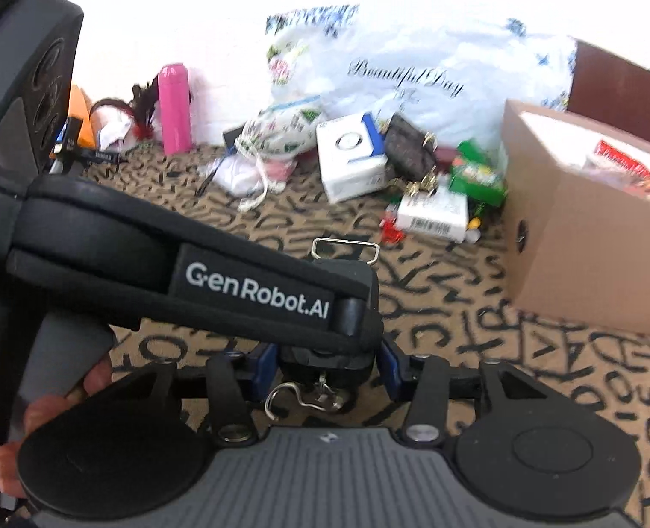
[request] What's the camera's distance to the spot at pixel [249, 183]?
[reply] Around 370 mm.
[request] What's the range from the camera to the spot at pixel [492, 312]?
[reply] Approximately 207 mm.
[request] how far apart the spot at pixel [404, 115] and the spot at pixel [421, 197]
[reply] 203 mm or so.
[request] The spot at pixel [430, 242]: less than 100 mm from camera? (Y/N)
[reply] N.
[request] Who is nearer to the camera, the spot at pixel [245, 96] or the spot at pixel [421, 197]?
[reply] That's the spot at pixel [421, 197].
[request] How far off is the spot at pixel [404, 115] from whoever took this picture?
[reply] About 430 mm.
